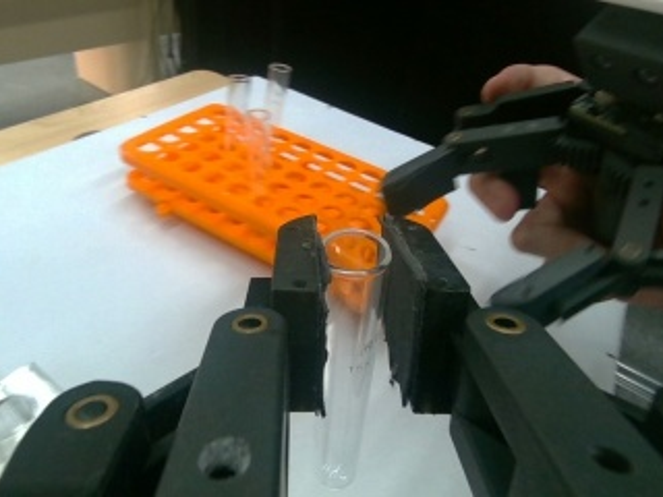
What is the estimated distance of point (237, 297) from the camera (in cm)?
31.2

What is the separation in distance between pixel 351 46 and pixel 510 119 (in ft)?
3.479

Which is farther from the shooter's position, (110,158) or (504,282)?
(110,158)

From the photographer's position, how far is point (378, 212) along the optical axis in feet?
1.095

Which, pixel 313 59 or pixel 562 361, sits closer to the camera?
pixel 562 361

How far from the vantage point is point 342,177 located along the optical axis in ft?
1.196

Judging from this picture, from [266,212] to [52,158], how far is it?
23.9cm

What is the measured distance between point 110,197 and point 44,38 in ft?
4.684

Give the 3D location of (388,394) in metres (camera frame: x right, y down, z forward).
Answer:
(0.034, 0.088, 0.274)

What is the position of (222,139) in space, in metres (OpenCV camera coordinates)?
(-0.094, -0.093, 0.380)

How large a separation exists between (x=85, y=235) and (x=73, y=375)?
0.127 m

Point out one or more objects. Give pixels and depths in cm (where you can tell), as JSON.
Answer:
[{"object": "clear test tube", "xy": [353, 342]}, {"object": "orange rack", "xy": [208, 174], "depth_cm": 33.5}]

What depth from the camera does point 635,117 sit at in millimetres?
180

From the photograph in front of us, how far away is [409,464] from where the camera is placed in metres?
0.243

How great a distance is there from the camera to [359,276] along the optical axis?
3.62 inches

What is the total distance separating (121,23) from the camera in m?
1.578

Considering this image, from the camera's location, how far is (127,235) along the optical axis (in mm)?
340

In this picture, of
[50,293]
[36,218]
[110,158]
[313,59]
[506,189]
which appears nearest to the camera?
[506,189]
